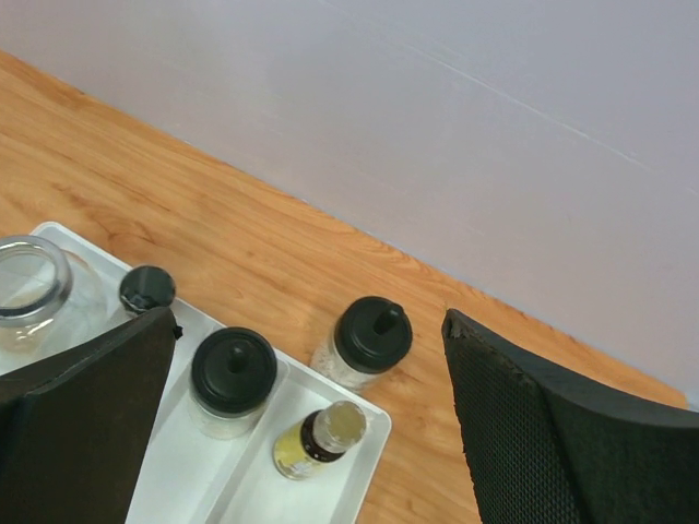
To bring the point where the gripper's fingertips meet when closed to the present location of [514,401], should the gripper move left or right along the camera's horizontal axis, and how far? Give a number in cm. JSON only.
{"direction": "right", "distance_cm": 4.6}

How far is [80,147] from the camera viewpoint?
1.675ft

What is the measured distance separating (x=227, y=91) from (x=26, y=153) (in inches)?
9.18

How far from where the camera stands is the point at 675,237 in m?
0.434

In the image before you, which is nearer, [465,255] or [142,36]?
[142,36]

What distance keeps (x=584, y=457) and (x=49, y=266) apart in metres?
0.369

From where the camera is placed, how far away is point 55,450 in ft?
0.274

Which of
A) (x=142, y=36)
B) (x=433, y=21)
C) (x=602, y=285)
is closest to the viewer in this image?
(x=433, y=21)

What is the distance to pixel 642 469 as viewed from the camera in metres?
0.055

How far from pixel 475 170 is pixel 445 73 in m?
0.102

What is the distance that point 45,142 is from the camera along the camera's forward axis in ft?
1.641

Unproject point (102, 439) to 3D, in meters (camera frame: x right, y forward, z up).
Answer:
(-0.055, 0.101, -0.040)

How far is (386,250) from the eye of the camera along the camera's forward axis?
568mm

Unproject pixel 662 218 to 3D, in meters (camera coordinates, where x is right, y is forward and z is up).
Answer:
(0.273, 0.423, 0.038)

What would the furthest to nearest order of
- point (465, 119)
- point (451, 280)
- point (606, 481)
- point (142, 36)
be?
1. point (451, 280)
2. point (142, 36)
3. point (465, 119)
4. point (606, 481)

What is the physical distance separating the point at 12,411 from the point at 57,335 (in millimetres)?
320

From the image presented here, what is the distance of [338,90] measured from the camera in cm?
43.2

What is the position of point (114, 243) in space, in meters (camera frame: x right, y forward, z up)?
(-0.242, 0.467, 0.018)

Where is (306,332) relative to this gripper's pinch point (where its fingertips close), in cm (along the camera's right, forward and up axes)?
(-3.0, 33.7, -5.4)

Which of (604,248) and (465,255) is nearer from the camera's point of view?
(604,248)

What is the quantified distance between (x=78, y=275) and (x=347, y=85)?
281mm

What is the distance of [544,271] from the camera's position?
52.2 cm

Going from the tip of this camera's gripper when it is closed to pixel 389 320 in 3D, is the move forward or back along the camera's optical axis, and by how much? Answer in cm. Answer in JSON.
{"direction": "forward", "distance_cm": 22.5}

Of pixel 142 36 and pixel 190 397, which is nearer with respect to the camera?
pixel 190 397

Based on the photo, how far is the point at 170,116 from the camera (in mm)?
531

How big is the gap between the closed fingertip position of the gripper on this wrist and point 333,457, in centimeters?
21.1

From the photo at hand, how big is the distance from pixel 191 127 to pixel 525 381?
1.727 feet
